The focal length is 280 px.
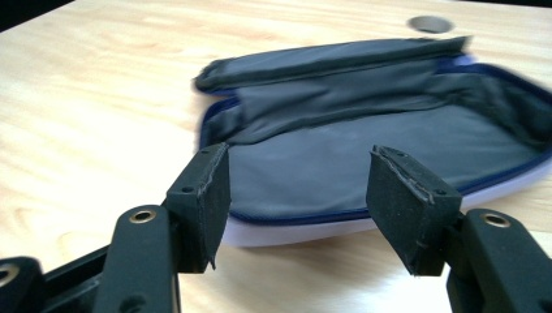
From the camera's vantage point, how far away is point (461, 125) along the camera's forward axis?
213mm

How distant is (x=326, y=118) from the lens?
22.6 centimetres

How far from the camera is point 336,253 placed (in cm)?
15.8

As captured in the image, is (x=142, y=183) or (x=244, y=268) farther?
(x=142, y=183)

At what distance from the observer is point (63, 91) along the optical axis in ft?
0.945

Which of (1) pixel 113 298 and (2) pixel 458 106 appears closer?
(1) pixel 113 298

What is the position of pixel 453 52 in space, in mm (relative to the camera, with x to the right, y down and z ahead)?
(138, -80, 218)

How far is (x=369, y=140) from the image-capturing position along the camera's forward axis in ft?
0.697

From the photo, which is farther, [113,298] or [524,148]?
[524,148]

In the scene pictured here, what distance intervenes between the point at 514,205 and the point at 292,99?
0.159 metres

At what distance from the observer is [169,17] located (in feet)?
1.316

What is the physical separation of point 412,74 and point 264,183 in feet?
0.470

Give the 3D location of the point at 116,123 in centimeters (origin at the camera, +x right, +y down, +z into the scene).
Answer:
(-14.0, -2.9, 24.9)

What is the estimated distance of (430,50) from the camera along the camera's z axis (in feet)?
0.706

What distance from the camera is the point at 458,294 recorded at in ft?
0.214

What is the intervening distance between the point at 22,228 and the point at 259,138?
0.167 m

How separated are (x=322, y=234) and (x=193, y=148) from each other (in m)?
0.127

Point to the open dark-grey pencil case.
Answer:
[365,149]
